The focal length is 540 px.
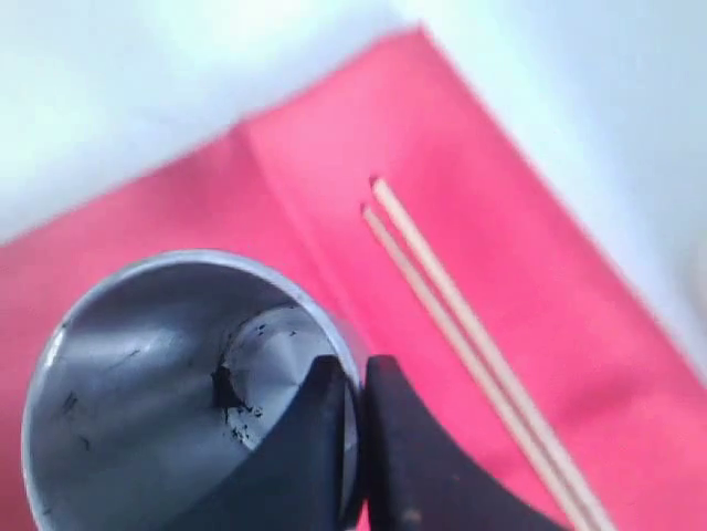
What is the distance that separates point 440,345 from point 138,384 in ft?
0.515

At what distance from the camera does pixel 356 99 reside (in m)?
0.292

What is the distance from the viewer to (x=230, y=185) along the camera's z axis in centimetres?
28.6

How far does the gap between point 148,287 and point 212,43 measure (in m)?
0.244

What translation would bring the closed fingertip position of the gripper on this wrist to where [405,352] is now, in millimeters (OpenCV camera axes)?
(25, 19, 141)

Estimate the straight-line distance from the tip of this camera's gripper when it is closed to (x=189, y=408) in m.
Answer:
0.059

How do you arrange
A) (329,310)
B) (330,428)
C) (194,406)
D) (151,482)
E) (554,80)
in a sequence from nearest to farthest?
(330,428) → (151,482) → (194,406) → (329,310) → (554,80)

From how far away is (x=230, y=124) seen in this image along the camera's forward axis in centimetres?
30.8

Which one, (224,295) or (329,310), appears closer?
(224,295)

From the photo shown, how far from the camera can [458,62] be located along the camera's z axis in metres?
0.309

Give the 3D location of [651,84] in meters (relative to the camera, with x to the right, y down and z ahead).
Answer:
(0.162, -0.085, 0.296)

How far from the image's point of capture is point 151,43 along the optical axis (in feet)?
1.079

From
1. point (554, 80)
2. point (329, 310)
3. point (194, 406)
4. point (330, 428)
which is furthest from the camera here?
point (554, 80)

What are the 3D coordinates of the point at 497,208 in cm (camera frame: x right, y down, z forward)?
(7.4, -1.8, 27.5)

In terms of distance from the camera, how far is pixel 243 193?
0.285 meters

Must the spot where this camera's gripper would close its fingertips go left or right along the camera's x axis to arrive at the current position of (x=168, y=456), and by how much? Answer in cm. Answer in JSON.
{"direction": "left", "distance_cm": 4.8}

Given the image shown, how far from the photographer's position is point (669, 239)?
0.890 ft

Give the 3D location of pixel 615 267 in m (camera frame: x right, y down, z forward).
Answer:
(0.130, 0.012, 0.269)

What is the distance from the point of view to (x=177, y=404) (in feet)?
0.491

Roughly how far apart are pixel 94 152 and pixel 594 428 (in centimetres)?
29.4

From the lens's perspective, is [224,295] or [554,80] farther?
[554,80]

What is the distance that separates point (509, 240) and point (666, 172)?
90 millimetres

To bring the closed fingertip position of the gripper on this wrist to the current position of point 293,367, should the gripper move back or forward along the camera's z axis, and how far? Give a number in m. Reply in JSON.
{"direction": "forward", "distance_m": 0.052}

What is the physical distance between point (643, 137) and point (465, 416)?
0.172 metres

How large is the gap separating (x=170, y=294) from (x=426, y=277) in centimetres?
16.2

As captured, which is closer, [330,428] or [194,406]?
[330,428]

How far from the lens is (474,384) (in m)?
0.256
